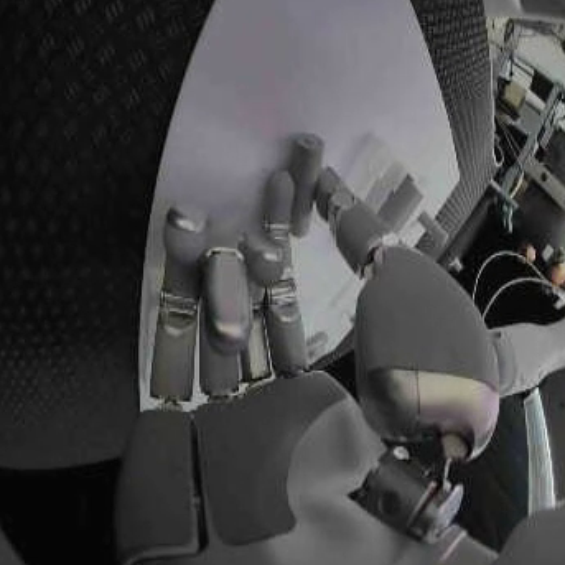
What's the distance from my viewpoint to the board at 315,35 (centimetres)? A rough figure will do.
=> I'd say 7cm.
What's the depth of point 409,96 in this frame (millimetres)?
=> 115mm, roughly.
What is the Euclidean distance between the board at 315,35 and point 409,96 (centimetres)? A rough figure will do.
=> ~9cm
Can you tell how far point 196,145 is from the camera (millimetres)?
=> The camera is 83mm from point 196,145.
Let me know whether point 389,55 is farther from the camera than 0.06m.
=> Yes.
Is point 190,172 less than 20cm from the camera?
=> Yes.
